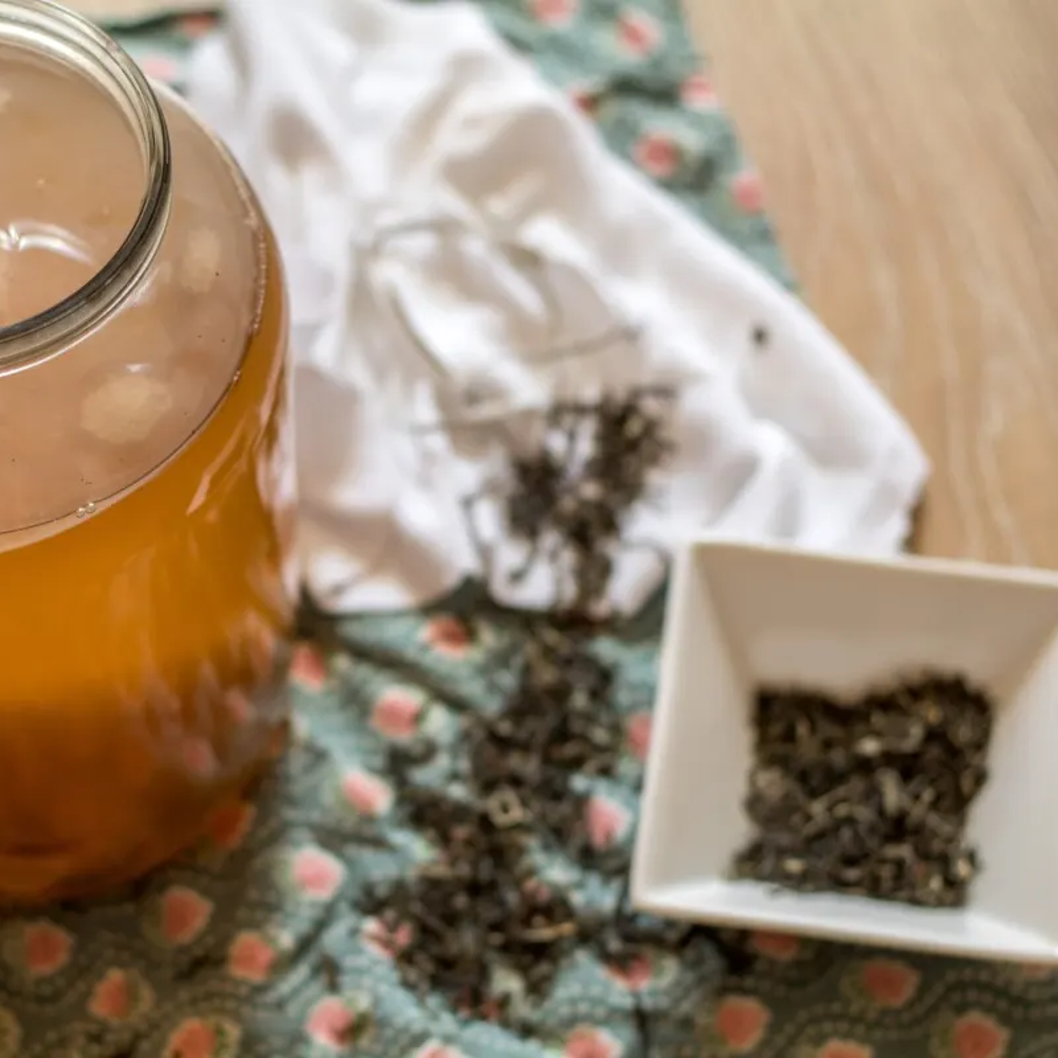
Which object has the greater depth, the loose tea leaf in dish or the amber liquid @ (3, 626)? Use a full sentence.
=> Out of the loose tea leaf in dish and the amber liquid @ (3, 626), the one further from the camera is the loose tea leaf in dish.
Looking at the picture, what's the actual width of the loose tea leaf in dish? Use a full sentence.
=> The estimated width of the loose tea leaf in dish is 5.8 cm.
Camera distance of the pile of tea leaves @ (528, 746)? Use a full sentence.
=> The distance from the camera to the pile of tea leaves @ (528, 746) comes out to 68.0 cm.
